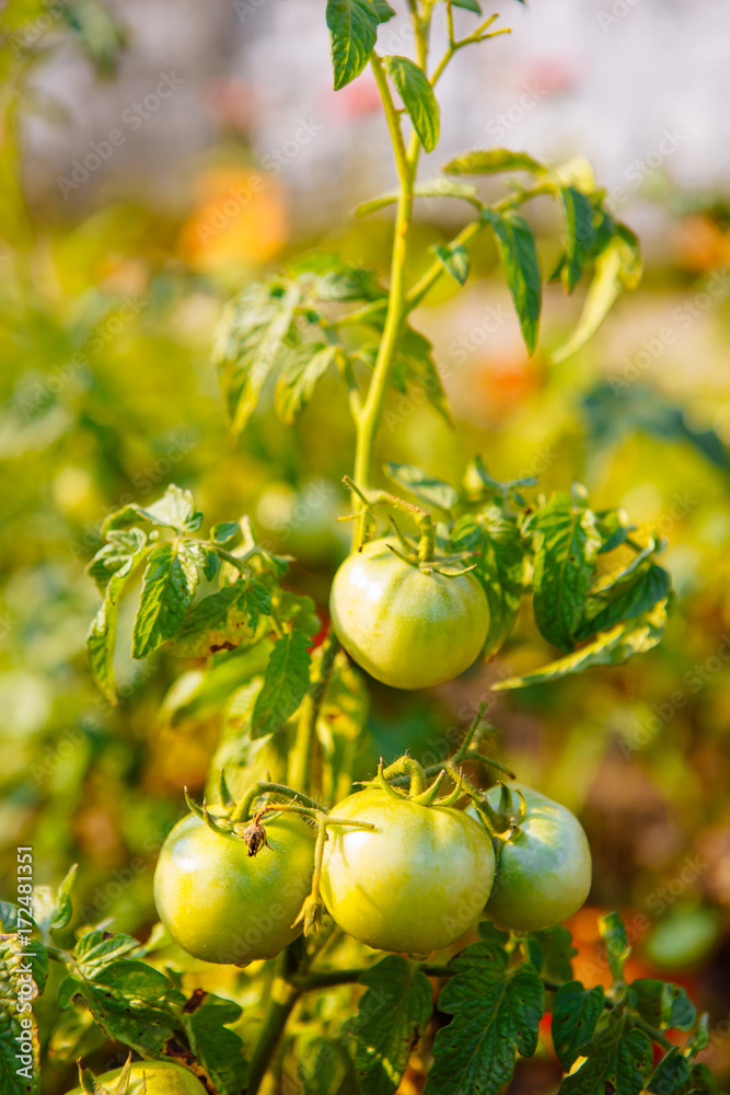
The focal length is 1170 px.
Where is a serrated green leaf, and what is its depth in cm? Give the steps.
Position in the image: (600, 649)
Opposite edges: (495, 691), (665, 621)
Size in pixels = sqrt((665 - 495)^2 + (691 - 621)^2) = 184 px
Real size: about 7.7 cm
Depth = focal length * real size / size in pixels = 1170 * 7.7 / 184 = 49.0 cm
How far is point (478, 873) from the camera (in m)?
0.405
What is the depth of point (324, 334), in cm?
54.9
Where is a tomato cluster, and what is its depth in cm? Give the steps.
Position in the image: (381, 825)
Opposite edges: (243, 963), (486, 601)
Size in pixels = sqrt((486 - 243)^2 + (963 - 601)^2) = 436 px
Real size: about 15.6 cm
Depth = focal length * real size / size in pixels = 1170 * 15.6 / 436 = 41.9 cm
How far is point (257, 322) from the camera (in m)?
0.531
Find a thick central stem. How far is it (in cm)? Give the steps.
Position in the image: (396, 289)
Opposite edges: (361, 543), (418, 22)
Size in pixels = sqrt((418 - 361)^2 + (543 - 22)^2) = 524 px
Real size: about 22.1 cm
Depth = focal length * real size / size in pixels = 1170 * 22.1 / 524 = 49.3 cm
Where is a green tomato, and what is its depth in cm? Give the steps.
Position in the image: (405, 874)
Opposite edges: (324, 856), (488, 891)
Size in pixels = sqrt((488 - 324)^2 + (891 - 856)^2) = 168 px
Real size: about 5.8 cm
Depth = focal length * real size / size in pixels = 1170 * 5.8 / 168 = 40.4 cm
